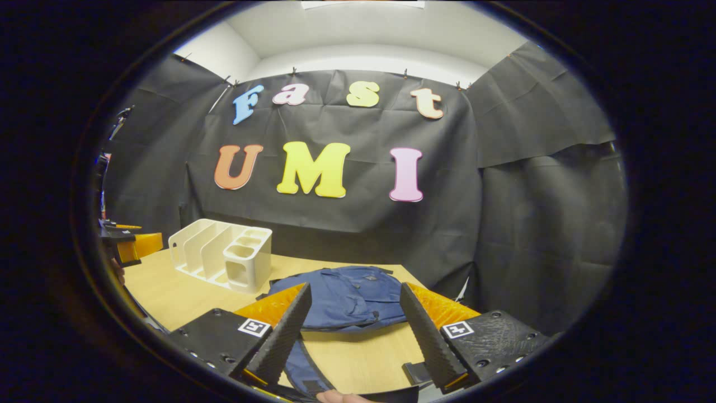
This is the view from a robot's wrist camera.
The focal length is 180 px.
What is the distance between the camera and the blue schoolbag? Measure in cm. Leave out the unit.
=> 32.7
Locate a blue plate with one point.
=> Blue plate not found.
